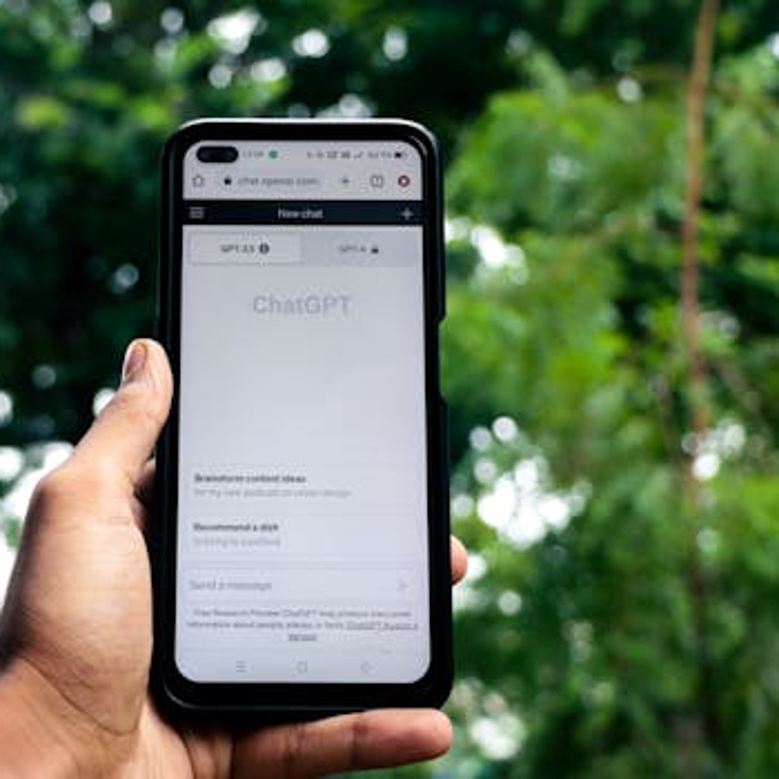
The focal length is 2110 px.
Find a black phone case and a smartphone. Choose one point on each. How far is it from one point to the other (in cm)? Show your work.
Black phone case: pixel (165, 455), depth ≈ 58.5 cm
Smartphone: pixel (301, 419), depth ≈ 58.7 cm
Gap across the image ≈ 3.9 cm
Depth gap = 58.7 − 58.5 = 0.2 cm
Distance = √(gap across the image² + depth gap²) = √(3.9² + 0.2²) = 3.9 cm
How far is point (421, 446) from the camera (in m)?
0.586
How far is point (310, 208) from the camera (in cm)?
60.1
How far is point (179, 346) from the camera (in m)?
0.592
